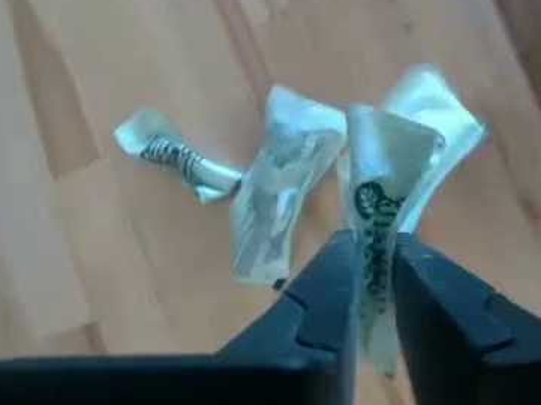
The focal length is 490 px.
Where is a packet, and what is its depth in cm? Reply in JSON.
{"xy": [303, 143], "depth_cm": 18.2}
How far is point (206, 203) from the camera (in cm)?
20.2
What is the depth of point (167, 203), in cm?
21.8
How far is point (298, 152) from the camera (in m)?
0.182
